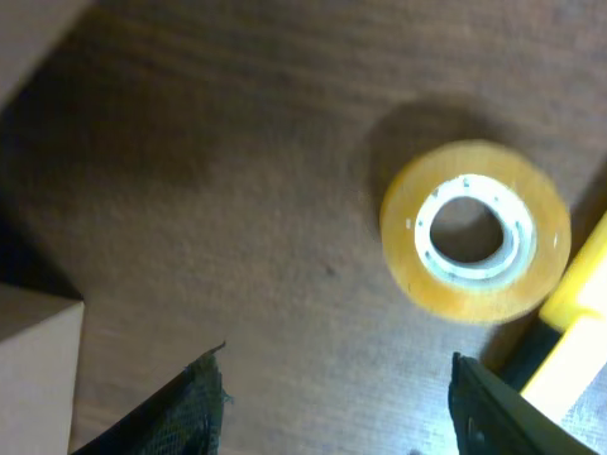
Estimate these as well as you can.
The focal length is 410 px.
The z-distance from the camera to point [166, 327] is 0.16m.
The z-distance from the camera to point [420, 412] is 0.15m.
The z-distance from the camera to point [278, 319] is 0.15m.
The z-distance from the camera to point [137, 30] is 0.14m.
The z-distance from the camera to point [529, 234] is 0.12m.
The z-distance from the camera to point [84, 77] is 0.15m.
